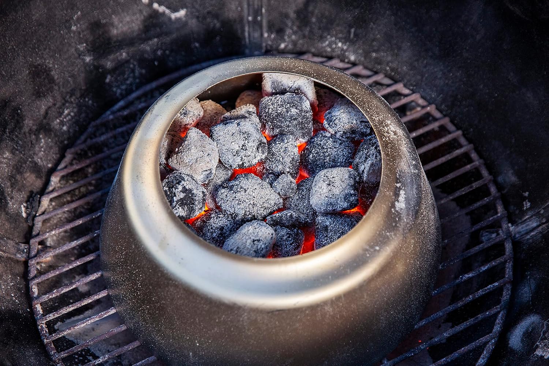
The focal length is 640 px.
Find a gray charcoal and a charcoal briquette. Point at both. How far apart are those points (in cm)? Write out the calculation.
Gray charcoal: pixel (247, 198), depth ~ 50.1 cm
Charcoal briquette: pixel (196, 156), depth ~ 50.8 cm
Gap across the image ~ 5.3 cm
Depth gap = 50.8 - 50.1 = 0.7 cm
Total distance = sqrt(gap across the image**2 + depth gap**2) = sqrt(5.3**2 + 0.7**2) = 5.3 cm
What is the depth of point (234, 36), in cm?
68.8
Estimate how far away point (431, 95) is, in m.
0.662
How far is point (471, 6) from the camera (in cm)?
60.2
